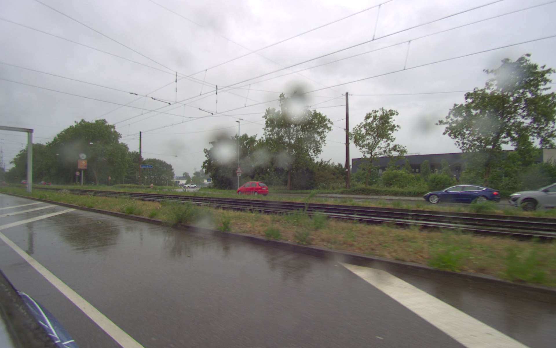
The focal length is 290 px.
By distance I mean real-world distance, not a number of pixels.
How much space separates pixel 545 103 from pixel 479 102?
422cm

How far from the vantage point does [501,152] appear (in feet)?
76.2

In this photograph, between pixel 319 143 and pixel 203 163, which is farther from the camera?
pixel 203 163

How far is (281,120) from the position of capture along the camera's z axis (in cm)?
3903

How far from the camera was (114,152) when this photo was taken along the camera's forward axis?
7964cm

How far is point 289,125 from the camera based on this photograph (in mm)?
36476

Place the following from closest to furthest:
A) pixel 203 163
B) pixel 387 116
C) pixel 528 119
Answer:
pixel 528 119 → pixel 387 116 → pixel 203 163

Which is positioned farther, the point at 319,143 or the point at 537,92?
the point at 319,143

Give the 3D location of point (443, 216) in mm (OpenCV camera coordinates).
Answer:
(6724, 1661, 11413)

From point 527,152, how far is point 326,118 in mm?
22300

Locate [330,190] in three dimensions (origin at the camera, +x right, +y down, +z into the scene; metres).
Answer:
(6.99, 2.06, 35.47)

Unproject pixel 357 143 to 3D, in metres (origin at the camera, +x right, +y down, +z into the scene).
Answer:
(8.61, -2.99, 29.74)

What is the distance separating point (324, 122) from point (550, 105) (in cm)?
2321

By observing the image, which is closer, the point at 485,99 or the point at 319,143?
the point at 485,99

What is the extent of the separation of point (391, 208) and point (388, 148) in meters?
19.2

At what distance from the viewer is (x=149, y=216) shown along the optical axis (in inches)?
409

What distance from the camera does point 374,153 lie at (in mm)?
29571

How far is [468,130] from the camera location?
958 inches

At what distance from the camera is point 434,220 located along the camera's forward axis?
11.1 m

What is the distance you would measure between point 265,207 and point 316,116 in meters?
23.5

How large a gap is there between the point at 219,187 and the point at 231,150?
904 centimetres

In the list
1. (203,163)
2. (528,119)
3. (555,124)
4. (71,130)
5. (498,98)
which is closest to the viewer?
(555,124)

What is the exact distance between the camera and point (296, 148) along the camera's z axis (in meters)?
36.9
